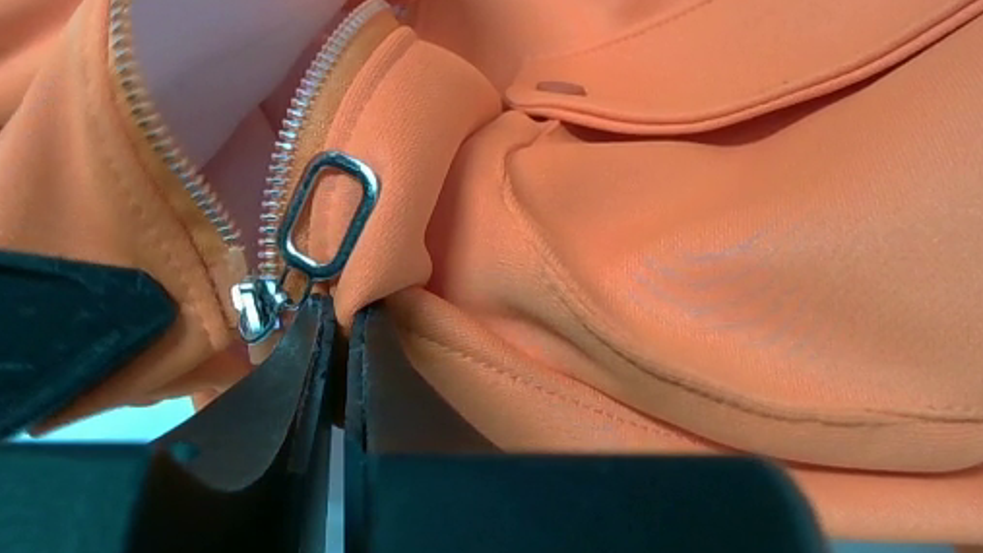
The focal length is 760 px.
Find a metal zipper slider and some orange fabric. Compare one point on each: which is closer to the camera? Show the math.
Metal zipper slider: pixel (260, 297), depth: about 14.7 cm
Orange fabric: pixel (675, 129), depth: about 22.3 cm
Depths: 14.7 < 22.3
Answer: metal zipper slider
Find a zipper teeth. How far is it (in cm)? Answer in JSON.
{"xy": [317, 74], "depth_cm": 15.9}
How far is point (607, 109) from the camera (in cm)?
23.7
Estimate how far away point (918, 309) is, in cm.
15.9
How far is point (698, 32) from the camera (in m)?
0.244
